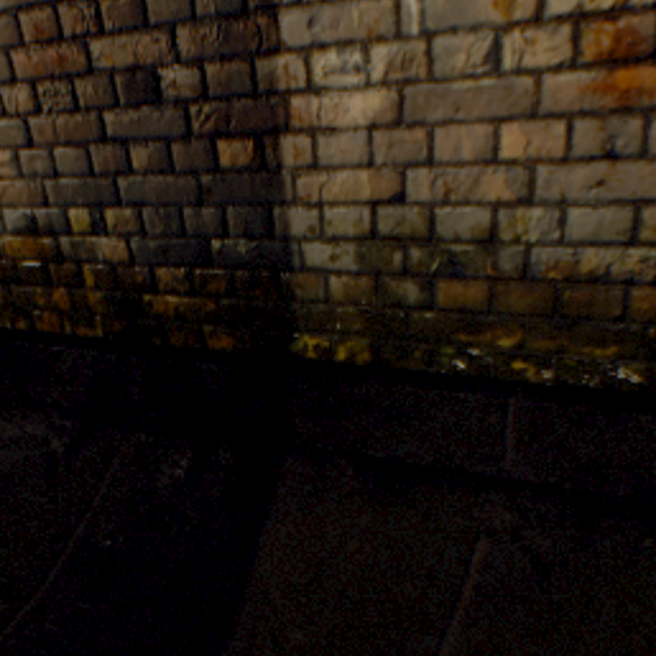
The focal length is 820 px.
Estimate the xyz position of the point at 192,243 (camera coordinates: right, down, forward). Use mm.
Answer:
(-430, -230, 2591)

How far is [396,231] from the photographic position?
229 cm

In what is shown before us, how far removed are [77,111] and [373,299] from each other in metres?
1.07

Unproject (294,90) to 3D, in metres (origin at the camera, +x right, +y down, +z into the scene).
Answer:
(-0.11, -0.56, 2.27)

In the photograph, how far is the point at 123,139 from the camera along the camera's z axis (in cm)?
256

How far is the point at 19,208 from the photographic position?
2.86 m

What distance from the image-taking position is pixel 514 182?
2117mm

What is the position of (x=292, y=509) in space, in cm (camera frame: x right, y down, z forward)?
(-11, 54, 235)

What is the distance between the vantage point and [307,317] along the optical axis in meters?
2.51

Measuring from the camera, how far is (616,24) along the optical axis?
193 centimetres

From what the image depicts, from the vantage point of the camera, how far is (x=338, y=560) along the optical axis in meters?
2.20

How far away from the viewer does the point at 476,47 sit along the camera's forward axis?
205 centimetres

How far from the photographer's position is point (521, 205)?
213 cm
